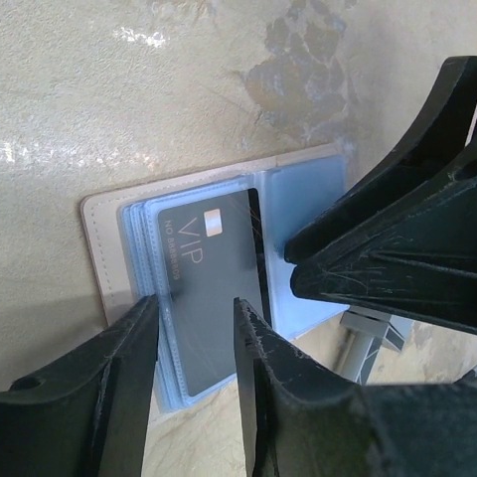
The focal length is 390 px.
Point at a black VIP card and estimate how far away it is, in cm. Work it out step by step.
Position in the image: (211, 236)
Edges: (206, 199), (231, 373)
Size in pixels = sqrt((231 - 206)^2 + (373 - 199)^2) = 176 px
Real size: about 8.6 cm
Distance = focal length * real size / size in pixels = 390 * 8.6 / 176 = 19.1 cm
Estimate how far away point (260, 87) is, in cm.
18.9
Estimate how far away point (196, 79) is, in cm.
16.5
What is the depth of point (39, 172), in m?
0.131
